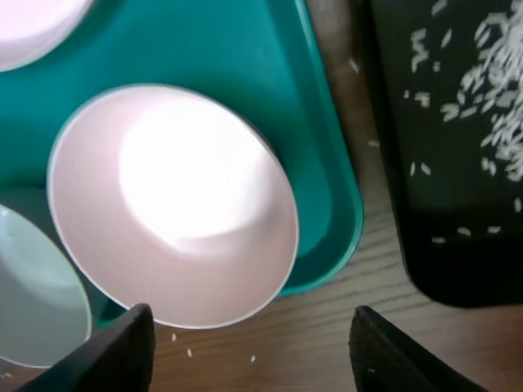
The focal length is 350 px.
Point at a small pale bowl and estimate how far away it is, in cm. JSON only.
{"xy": [174, 210], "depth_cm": 20.8}
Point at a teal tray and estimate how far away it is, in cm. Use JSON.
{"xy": [228, 48], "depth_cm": 17.2}
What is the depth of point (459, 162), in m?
0.168
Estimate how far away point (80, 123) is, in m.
0.153
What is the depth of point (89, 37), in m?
0.185
